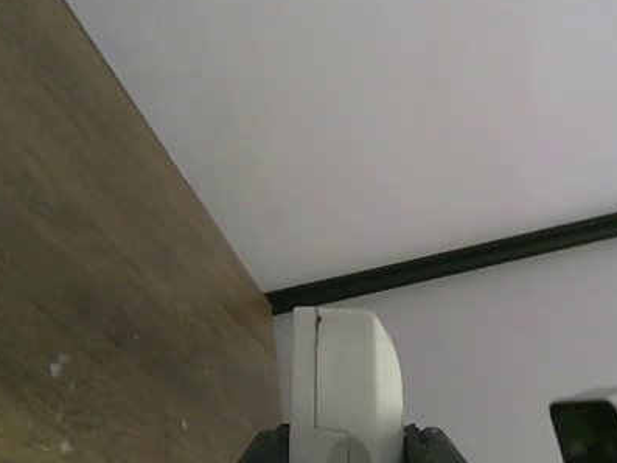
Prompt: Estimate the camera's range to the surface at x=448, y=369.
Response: 33.8 inches

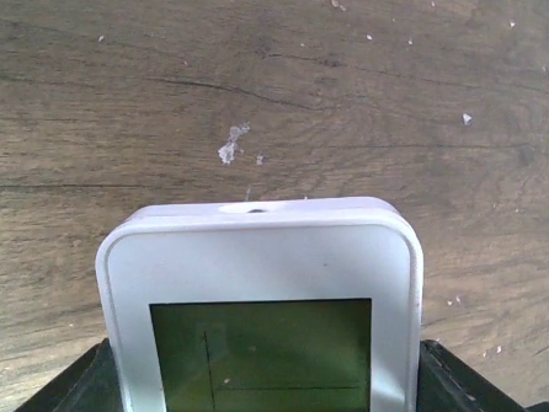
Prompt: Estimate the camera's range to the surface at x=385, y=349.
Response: 3.2 inches

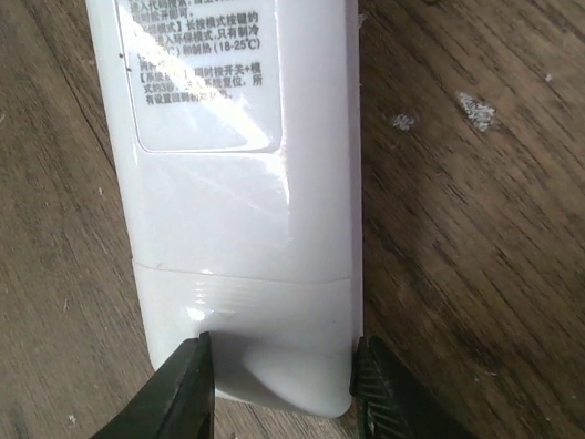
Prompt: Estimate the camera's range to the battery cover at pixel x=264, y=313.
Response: 3.5 inches

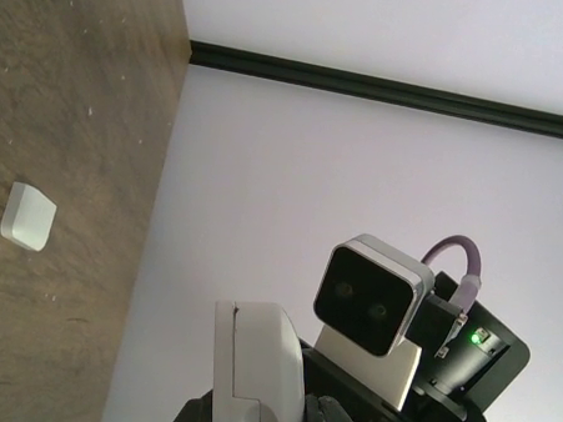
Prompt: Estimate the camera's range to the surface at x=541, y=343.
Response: 31.0 inches

